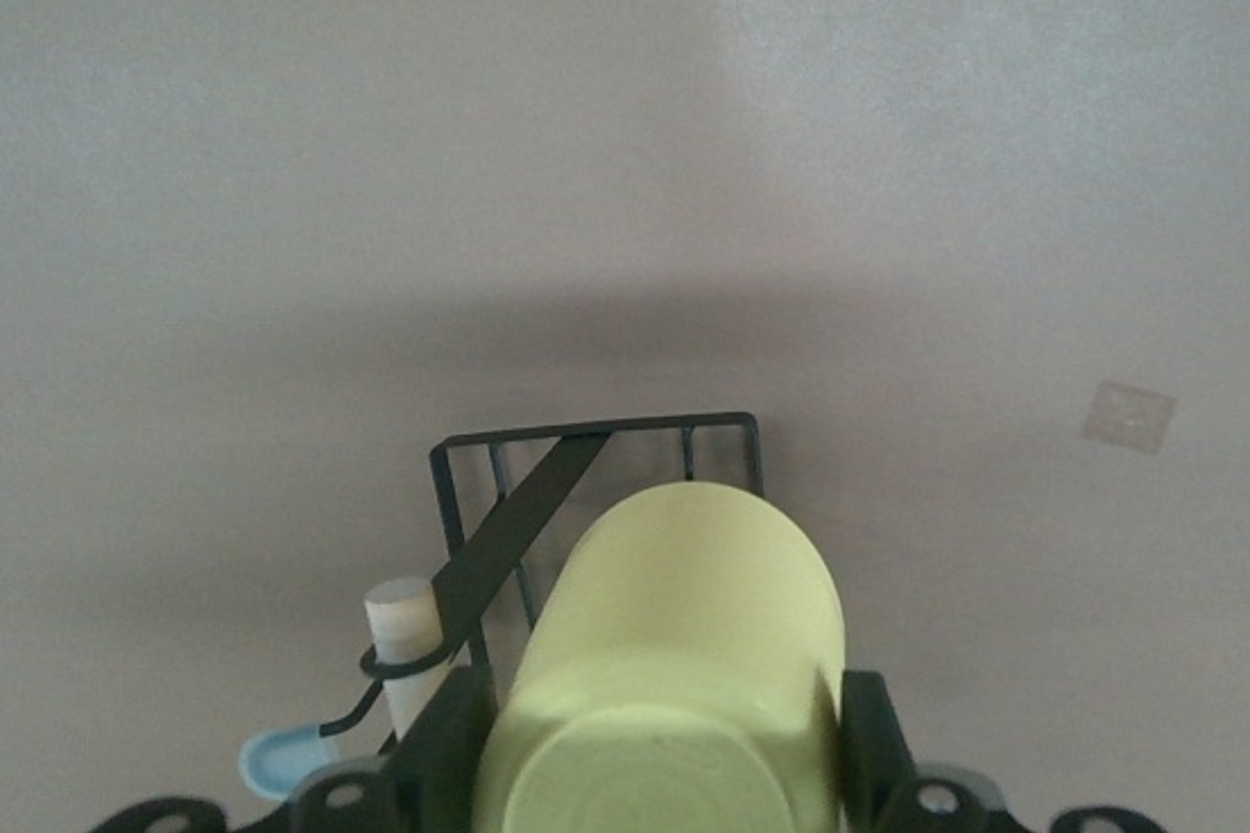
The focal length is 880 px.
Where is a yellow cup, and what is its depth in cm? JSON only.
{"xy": [657, 773], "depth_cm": 12.7}
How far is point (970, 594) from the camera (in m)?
0.353
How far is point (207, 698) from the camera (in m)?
0.398
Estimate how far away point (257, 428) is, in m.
0.364
